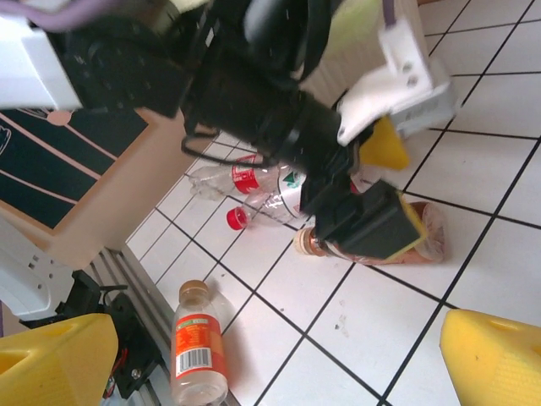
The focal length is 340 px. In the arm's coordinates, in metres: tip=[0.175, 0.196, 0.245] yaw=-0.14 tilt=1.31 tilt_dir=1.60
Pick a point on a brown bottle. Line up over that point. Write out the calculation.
Brown bottle: pixel (428, 251)
Where the gripper would land: below the image
Error right in the image ~ 0.038 m
Error up in the image ~ 0.142 m
Image right, in the arm's axes = (cos(yaw), sin(yaw)) = (cos(-0.14), sin(-0.14)) = (0.990, -0.140)
Image up, in the arm's axes = (-sin(yaw), cos(yaw)) = (0.140, 0.990)
Move = error right * image right + error up * image up = 0.038 * (0.990, -0.140) + 0.142 * (0.140, 0.990) = (0.058, 0.135) m
New position = tip + move = (0.175, 0.196) + (0.058, 0.135) = (0.233, 0.331) m
Distance to move = sqrt(0.058**2 + 0.135**2) = 0.147 m
Lined up before moving (within 0.02 m)? 0.147 >= 0.02, so no
